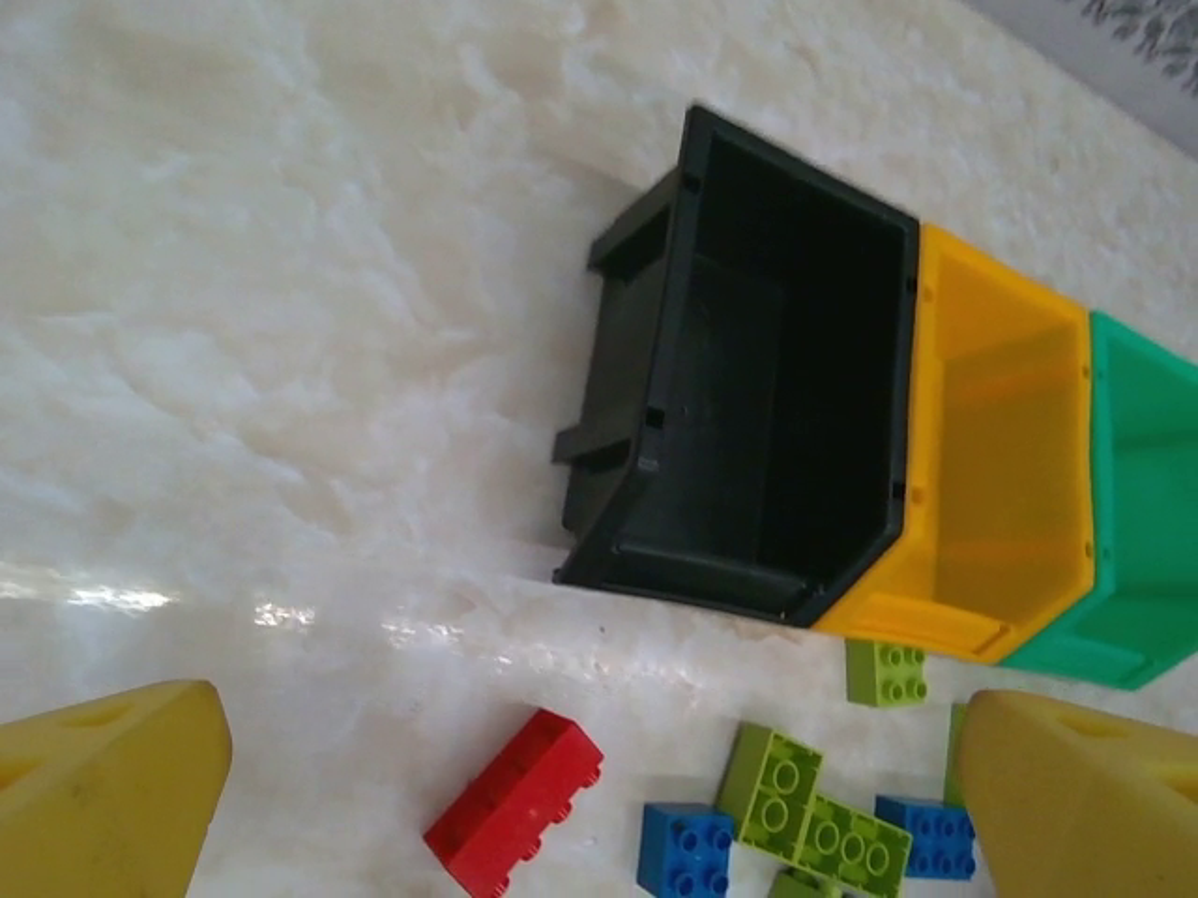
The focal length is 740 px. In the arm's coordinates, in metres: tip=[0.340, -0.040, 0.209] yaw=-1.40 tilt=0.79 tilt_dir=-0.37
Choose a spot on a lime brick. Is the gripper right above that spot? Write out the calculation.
Lime brick: pixel (768, 786)
Where the gripper would land: (338, 646)
Error right in the picture ≈ 0.180 m
Error up in the picture ≈ -0.062 m
Picture right, in the arm's axes = (cos(yaw), sin(yaw)) = (cos(-1.40), sin(-1.40)) = (0.170, -0.985)
Picture up, in the arm's axes = (-sin(yaw), cos(yaw)) = (0.985, 0.170)
Move = error right × picture right + error up × picture up = 0.180 × (0.170, -0.985) + (-0.062) × (0.985, 0.170) = (-0.030, -0.188) m
Goal = tip + move = (0.340, -0.040) + (-0.030, -0.188) = (0.310, -0.228) m
Distance to move = √((-0.030)² + (-0.188)²) = 0.190 m
Lined up (within 0.02 m)? 0.190 ≥ 0.02, so no
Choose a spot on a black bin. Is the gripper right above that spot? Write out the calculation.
Black bin: pixel (734, 453)
Where the gripper would land: (338, 646)
Error right in the picture ≈ 0.173 m
Error up in the picture ≈ 0.086 m
Picture right, in the arm's axes = (cos(yaw), sin(yaw)) = (cos(-1.40), sin(-1.40)) = (0.170, -0.985)
Picture up, in the arm's axes = (-sin(yaw), cos(yaw)) = (0.985, 0.170)
Move = error right × picture right + error up × picture up = 0.173 × (0.170, -0.985) + 0.086 × (0.985, 0.170) = (0.114, -0.156) m
Goal = tip + move = (0.340, -0.040) + (0.114, -0.156) = (0.454, -0.196) m
Distance to move = √(0.114² + (-0.156)²) = 0.193 m
Lined up (within 0.02 m)? 0.193 ≥ 0.02, so no
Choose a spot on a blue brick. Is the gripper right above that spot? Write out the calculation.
Blue brick: pixel (684, 837)
Where the gripper would land: (338, 646)
Error right in the picture ≈ 0.131 m
Error up in the picture ≈ -0.074 m
Picture right, in the arm's axes = (cos(yaw), sin(yaw)) = (cos(-1.40), sin(-1.40)) = (0.170, -0.985)
Picture up, in the arm's axes = (-sin(yaw), cos(yaw)) = (0.985, 0.170)
Move = error right × picture right + error up × picture up = 0.131 × (0.170, -0.985) + (-0.074) × (0.985, 0.170) = (-0.051, -0.142) m
Goal = tip + move = (0.340, -0.040) + (-0.051, -0.142) = (0.289, -0.182) m
Distance to move = √((-0.051)² + (-0.142)²) = 0.151 m
Lined up (within 0.02 m)? 0.151 ≥ 0.02, so no
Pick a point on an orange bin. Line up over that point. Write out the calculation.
Orange bin: pixel (993, 556)
Where the gripper would land: (338, 646)
Error right in the picture ≈ 0.307 m
Error up in the picture ≈ 0.040 m
Picture right, in the arm's axes = (cos(yaw), sin(yaw)) = (cos(-1.40), sin(-1.40)) = (0.170, -0.985)
Picture up, in the arm's axes = (-sin(yaw), cos(yaw)) = (0.985, 0.170)
Move = error right × picture right + error up × picture up = 0.307 × (0.170, -0.985) + 0.040 × (0.985, 0.170) = (0.092, -0.296) m
Goal = tip + move = (0.340, -0.040) + (0.092, -0.296) = (0.432, -0.336) m
Distance to move = √(0.092² + (-0.296)²) = 0.310 m
Lined up already (within 0.02 m)? 0.310 ≥ 0.02, so no
